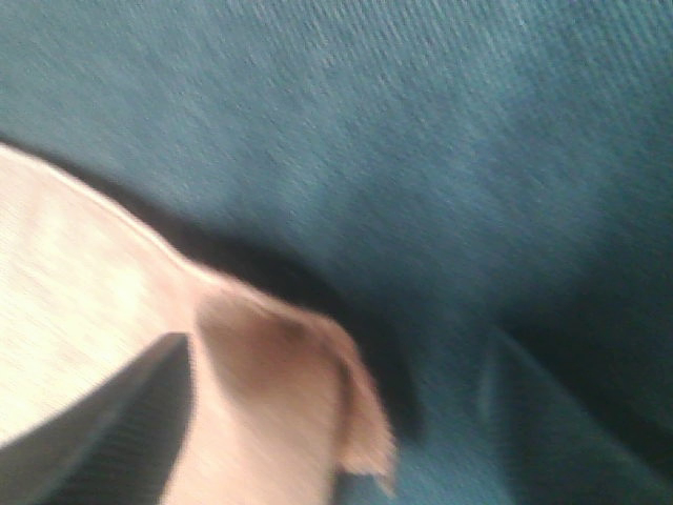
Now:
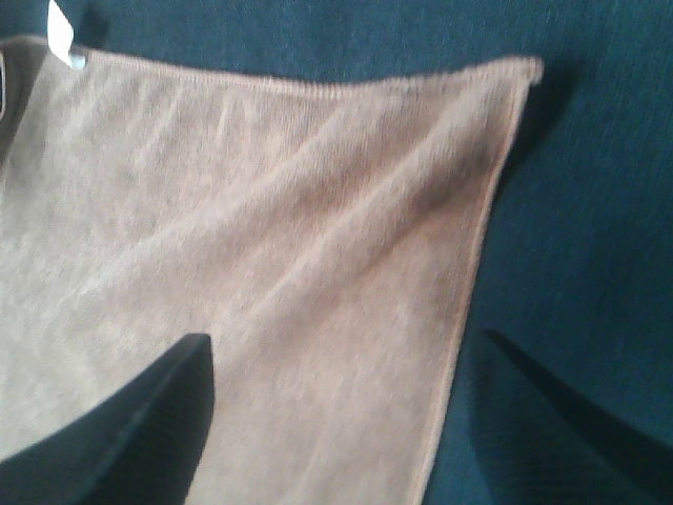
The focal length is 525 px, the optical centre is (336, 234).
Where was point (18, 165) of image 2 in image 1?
out of view
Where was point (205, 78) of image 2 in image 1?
[24, 159]
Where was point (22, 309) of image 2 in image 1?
out of view
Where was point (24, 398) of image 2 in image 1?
out of view
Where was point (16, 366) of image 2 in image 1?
out of view
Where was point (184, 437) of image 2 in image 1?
on the gripper
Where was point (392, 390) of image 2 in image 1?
out of view
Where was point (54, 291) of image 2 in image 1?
out of view
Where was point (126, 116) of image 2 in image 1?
out of view
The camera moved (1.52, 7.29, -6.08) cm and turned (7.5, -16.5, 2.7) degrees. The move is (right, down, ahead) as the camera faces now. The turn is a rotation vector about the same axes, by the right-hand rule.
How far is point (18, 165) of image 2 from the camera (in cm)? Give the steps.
Same point in image 1: out of view, so can't triangulate
Estimated depth ≈ 33.6 cm
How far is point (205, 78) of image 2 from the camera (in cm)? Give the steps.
Same point in image 1: (24, 159)
Lens distortion: small
With the camera's turn undone = (24, 159) rotated by (-7.5, 16.5, -2.7) degrees = (203, 243)
Parallax in y = 243 - 78 = 165 px
Pixels from centre = 243 - 234 = 9 px
Depth = (focal length * move down - pixels from centre * move ahead) / parallax = (525 * 7.29 - 9 * (-6.08)) / 165 = (3827.25 - (-54.72)) / 165 = 3881.97 / 165 = 23.5 cm
